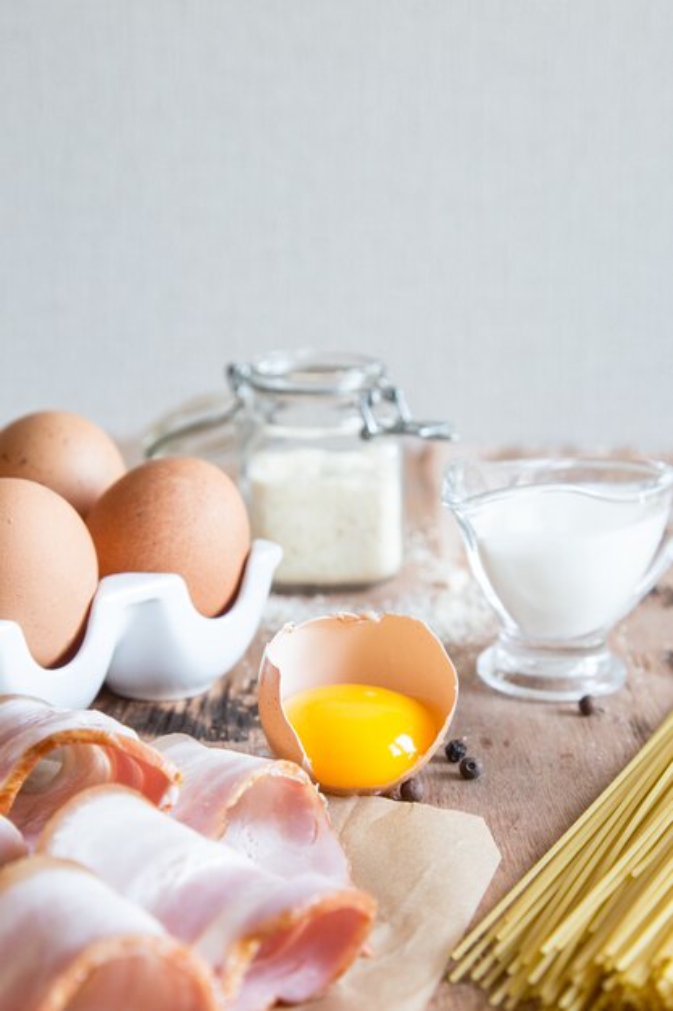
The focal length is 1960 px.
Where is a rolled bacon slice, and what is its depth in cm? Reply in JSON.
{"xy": [255, 808], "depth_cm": 43.9}
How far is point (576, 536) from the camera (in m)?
0.520
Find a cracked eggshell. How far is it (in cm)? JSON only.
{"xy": [360, 664], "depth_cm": 50.2}
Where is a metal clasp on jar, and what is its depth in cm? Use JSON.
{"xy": [397, 417], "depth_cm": 60.1}
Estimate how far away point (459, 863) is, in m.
0.438
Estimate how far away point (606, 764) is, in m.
0.488
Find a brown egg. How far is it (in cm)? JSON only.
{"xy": [176, 528], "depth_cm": 50.5}
